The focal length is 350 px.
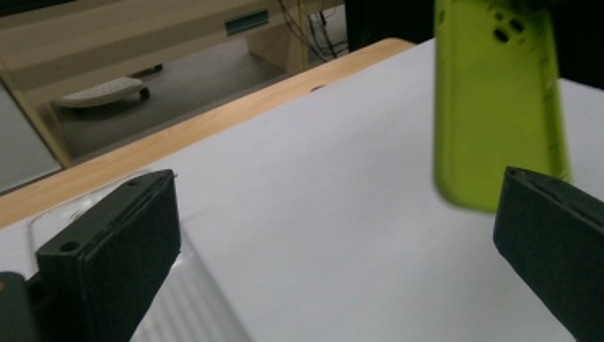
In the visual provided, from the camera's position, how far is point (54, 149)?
1331 millimetres

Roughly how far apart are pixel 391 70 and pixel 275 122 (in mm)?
223

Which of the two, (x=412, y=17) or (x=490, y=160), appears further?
(x=412, y=17)

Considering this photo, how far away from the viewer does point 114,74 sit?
1.352 metres

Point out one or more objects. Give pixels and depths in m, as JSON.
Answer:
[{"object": "box", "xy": [181, 316], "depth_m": 0.286}, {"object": "case", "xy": [495, 90], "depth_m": 0.212}]

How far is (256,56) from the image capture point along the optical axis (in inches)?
85.42

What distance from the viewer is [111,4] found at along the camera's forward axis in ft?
3.991

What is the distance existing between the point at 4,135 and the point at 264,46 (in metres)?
1.327

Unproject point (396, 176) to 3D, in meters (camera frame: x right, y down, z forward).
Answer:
(0.104, 0.006, 0.390)

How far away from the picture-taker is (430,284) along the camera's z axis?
293 mm

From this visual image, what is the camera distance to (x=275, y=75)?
6.444ft

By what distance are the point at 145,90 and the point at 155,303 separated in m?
1.816

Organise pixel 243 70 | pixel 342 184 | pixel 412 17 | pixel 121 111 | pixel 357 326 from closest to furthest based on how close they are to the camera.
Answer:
pixel 357 326, pixel 342 184, pixel 412 17, pixel 121 111, pixel 243 70

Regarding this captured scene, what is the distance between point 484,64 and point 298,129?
0.279m

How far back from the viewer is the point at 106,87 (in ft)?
5.814

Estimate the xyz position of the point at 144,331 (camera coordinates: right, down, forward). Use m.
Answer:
(-0.125, 0.127, 0.280)

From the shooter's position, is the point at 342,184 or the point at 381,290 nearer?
the point at 381,290

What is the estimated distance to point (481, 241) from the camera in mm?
319
